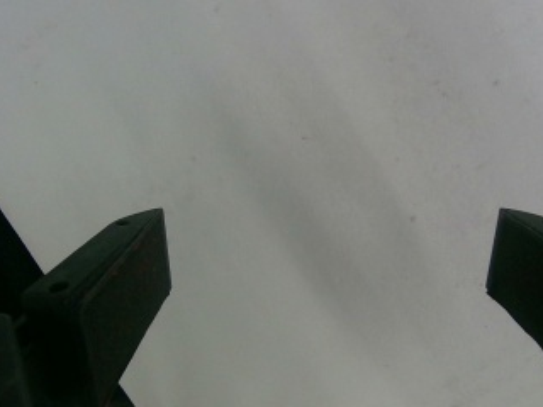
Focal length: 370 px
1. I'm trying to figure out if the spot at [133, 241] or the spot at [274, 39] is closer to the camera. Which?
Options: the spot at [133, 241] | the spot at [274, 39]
the spot at [133, 241]
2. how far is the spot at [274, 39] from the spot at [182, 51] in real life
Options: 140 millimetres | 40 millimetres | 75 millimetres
40 millimetres
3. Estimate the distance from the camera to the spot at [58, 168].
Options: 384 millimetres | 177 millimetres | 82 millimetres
177 millimetres
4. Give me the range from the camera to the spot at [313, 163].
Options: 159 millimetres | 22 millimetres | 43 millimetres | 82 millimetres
159 millimetres
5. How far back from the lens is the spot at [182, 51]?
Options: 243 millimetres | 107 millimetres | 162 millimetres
162 millimetres
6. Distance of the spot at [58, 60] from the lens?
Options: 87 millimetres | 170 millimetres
170 millimetres
